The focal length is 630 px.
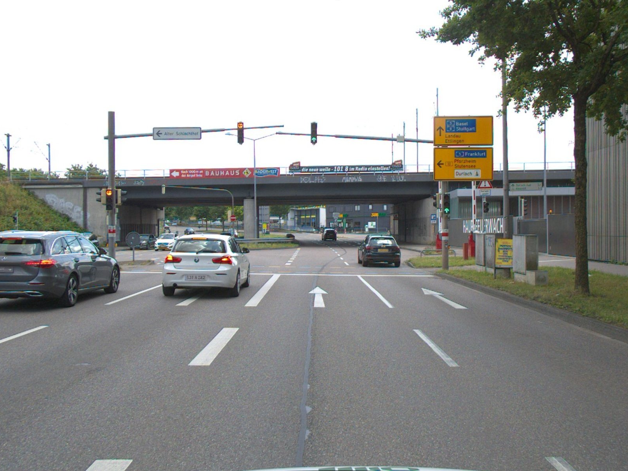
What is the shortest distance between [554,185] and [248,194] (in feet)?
108

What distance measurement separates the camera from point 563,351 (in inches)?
328

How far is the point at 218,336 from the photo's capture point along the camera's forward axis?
9299 mm

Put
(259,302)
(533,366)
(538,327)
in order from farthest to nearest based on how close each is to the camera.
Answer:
(259,302) → (538,327) → (533,366)

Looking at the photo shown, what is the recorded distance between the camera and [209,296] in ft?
49.1

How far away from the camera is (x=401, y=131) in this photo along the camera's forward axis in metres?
26.6

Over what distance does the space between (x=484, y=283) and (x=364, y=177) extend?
49181mm

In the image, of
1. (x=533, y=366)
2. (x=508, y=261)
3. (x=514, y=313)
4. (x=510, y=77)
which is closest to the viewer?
(x=533, y=366)

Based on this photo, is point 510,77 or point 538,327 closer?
point 538,327

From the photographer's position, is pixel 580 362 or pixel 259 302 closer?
pixel 580 362

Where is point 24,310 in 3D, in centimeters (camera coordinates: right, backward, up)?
(-550, -1225, -135)

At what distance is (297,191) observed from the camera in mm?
69335

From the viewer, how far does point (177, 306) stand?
42.6 ft

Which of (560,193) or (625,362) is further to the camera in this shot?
(560,193)

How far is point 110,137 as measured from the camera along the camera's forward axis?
26.5m

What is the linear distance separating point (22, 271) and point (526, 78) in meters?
11.3

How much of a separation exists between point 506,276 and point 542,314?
25.2 ft

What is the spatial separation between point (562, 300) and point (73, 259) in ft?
33.3

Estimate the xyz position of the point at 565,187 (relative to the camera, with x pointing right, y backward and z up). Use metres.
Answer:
(22.07, -54.84, 4.06)

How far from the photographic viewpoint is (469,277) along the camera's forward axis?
65.1 feet

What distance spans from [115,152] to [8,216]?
44817 mm

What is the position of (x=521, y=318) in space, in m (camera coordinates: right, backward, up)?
(3.88, -11.75, -1.48)

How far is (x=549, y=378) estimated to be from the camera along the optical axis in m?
6.86
